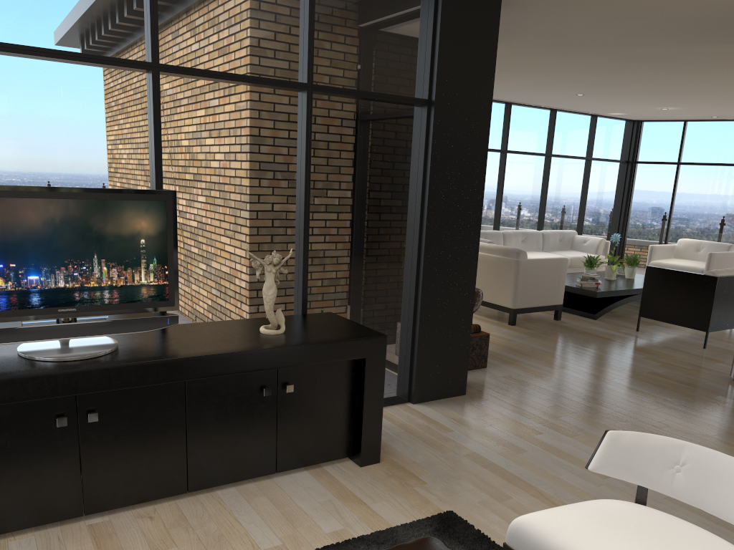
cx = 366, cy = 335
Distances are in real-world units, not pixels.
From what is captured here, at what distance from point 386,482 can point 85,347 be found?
1615 millimetres

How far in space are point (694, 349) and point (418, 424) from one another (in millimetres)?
3831

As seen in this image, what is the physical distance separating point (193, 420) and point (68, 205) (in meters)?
1.09

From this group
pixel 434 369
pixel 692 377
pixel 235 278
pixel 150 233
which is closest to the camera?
pixel 150 233

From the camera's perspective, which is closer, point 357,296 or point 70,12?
point 70,12

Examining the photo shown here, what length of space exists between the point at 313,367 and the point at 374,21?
212 centimetres

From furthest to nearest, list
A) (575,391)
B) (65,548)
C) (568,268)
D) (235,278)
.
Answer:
(568,268)
(575,391)
(235,278)
(65,548)

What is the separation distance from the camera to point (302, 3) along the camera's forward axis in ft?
11.5

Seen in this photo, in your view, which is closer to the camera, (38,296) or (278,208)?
(38,296)

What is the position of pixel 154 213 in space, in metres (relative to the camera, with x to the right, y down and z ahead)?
(-0.97, -0.56, 2.88)

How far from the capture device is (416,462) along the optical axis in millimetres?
3576

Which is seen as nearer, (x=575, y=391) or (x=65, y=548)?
(x=65, y=548)

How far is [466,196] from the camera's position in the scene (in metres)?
4.31

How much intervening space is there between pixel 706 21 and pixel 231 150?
11.5ft

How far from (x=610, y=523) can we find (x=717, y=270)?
532 cm

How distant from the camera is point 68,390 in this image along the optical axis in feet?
8.42

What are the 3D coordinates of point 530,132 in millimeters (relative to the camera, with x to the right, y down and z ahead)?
(2553, -3177, 9905)

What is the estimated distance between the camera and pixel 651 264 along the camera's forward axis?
9.70m

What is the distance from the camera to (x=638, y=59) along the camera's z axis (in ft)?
19.4

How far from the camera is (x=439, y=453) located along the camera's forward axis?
12.2 feet

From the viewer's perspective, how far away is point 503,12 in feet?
14.8

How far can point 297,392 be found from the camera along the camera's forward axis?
10.7 feet

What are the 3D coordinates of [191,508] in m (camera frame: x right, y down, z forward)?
(-0.82, 0.81, 2.97)
